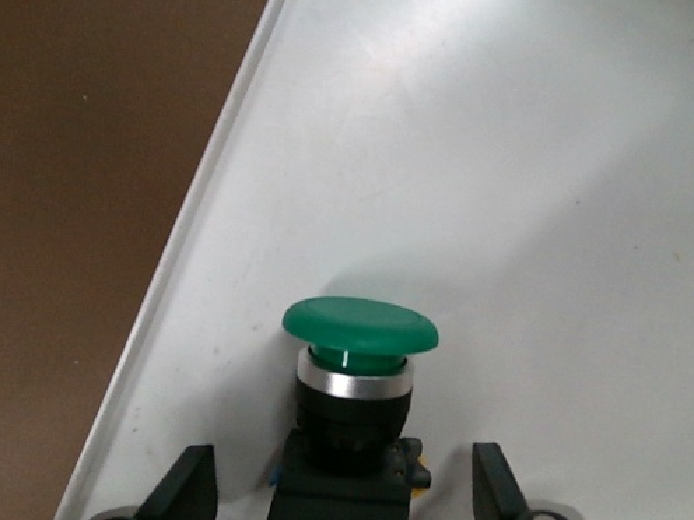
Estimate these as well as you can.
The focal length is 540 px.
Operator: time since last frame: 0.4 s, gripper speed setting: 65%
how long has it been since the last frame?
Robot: it's been 0.4 s since the last frame.
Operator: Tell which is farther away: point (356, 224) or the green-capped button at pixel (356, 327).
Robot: point (356, 224)
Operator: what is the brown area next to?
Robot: the white surface with the raised edge
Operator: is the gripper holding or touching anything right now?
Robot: it doesn't look like it's gripping anything, as there's a gap on both sides between the fingers and the thing in the middle.
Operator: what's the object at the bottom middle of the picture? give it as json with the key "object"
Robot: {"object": "green mushroom-head push button"}
